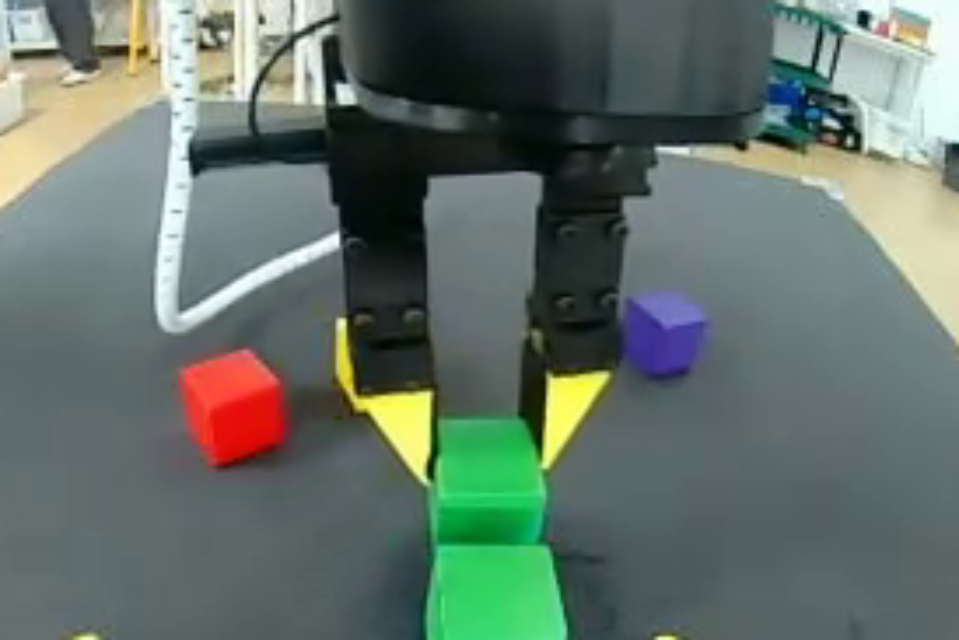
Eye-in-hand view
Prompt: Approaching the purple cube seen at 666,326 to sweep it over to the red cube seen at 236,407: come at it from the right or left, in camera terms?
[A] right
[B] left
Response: [A] right

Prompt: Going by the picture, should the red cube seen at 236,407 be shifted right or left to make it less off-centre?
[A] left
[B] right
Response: [B] right

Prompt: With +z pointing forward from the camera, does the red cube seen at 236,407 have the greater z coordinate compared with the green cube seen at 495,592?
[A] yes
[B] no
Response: [A] yes

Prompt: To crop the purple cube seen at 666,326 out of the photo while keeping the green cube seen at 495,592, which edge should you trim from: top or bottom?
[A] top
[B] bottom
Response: [A] top

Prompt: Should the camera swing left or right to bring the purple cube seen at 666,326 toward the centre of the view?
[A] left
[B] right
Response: [B] right

